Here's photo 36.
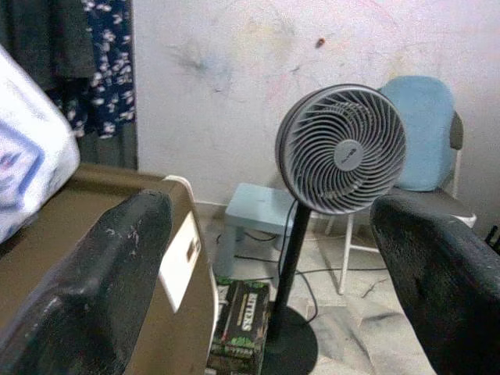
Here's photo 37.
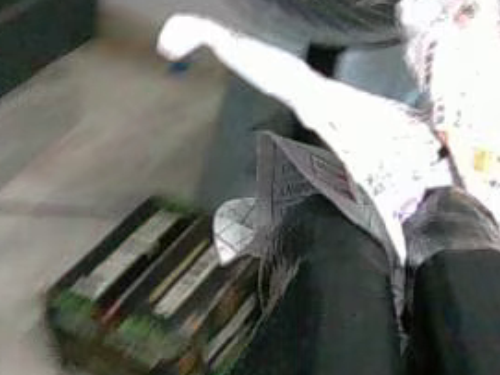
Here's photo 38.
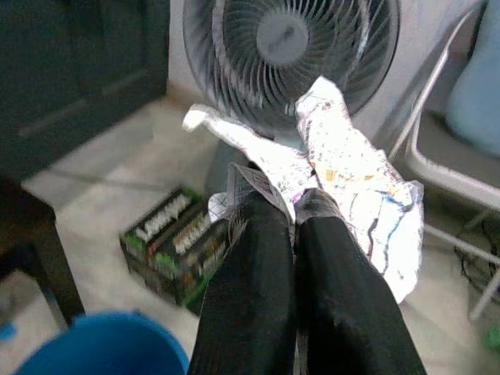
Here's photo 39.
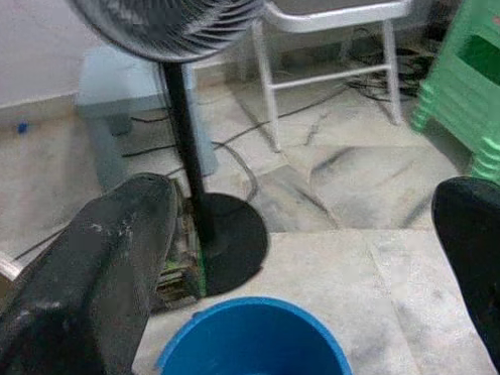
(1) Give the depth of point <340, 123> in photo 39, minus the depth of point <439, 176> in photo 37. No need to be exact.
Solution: 117 centimetres
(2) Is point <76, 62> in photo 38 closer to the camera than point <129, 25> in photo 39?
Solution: no
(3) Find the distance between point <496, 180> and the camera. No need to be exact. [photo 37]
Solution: 11 centimetres
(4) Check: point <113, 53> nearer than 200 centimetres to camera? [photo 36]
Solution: yes
